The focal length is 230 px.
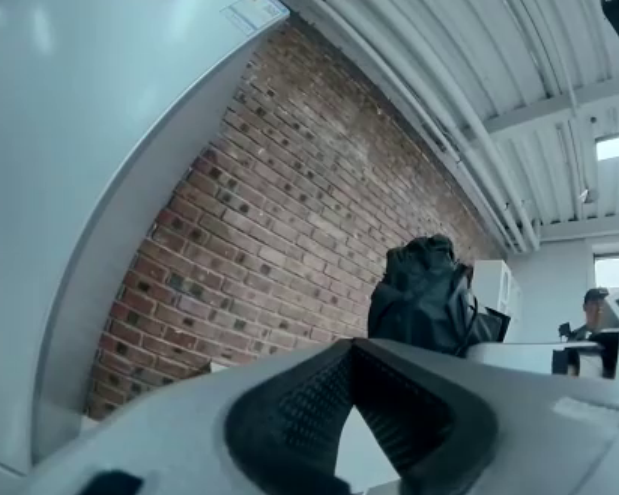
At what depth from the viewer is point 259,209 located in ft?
3.01

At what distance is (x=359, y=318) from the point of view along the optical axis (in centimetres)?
113.4

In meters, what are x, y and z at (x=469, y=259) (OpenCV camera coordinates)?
(1.466, 0.138, 1.773)

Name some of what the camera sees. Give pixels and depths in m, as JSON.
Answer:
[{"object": "black backpack", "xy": [427, 292], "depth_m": 0.194}]

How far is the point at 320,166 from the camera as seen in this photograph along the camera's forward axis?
1060mm

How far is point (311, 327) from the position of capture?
3.292 ft

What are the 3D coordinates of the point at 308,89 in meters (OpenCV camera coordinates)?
(-0.028, -0.831, 1.039)

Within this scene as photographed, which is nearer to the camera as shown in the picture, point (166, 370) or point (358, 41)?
point (166, 370)

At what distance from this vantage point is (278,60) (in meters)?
0.96

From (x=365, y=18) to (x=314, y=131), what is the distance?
0.76 metres

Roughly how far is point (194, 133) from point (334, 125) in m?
0.85

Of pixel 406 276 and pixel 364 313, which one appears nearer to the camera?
pixel 406 276

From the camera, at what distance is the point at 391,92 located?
4.346 ft

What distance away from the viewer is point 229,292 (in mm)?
849

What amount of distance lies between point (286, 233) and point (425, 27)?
1659mm

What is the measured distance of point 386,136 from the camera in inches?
51.39

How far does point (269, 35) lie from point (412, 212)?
4.528 feet

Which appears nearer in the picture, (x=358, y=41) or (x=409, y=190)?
(x=358, y=41)
